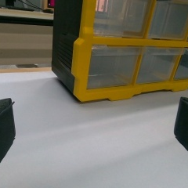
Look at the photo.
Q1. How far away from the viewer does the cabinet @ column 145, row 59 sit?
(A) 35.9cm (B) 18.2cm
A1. (A) 35.9cm

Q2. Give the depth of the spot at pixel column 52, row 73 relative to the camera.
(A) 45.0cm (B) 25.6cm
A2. (A) 45.0cm

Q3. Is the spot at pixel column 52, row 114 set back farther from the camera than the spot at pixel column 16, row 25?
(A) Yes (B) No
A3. (B) No

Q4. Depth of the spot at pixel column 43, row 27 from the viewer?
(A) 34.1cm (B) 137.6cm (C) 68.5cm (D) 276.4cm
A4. (B) 137.6cm

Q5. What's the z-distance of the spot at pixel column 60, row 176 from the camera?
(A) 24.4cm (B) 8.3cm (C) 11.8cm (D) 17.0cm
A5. (D) 17.0cm

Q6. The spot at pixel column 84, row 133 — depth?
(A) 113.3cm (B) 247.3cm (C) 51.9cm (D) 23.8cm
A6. (D) 23.8cm

